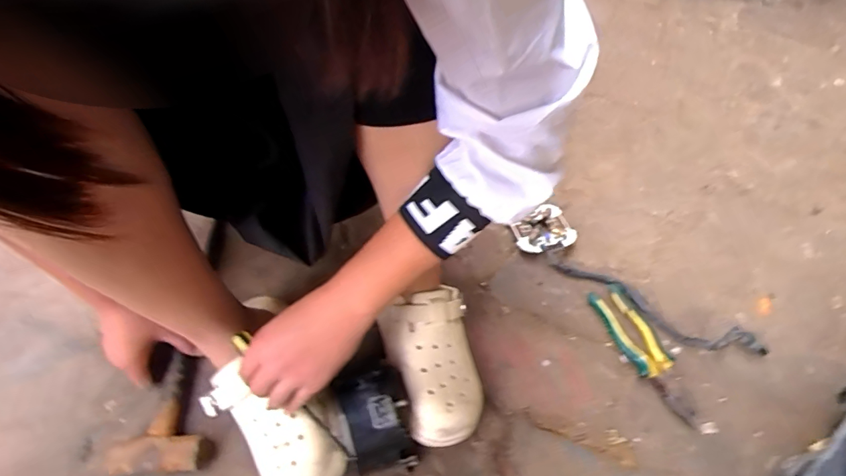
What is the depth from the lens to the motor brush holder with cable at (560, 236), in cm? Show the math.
Edge pixels: (524, 216), (761, 354)
Physical span across the view ≈ 39.3 cm
Span in pixels = √((761 - 524)² + (354 - 216)²) = 274 px
Focal length ≈ 430 px
Distance from the camera = focal length · physical span / span in pixels = 430 · 39.3 / 274 = 61.7 cm
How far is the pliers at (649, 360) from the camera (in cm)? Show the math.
Edge pixels: (591, 292), (697, 428)
Physical span across the view ≈ 22.7 cm
Span in pixels = √((697 - 591)² + (428 - 292)²) = 172 px
Distance from the camera = focal length · physical span / span in pixels = 430 · 22.7 / 172 = 56.8 cm
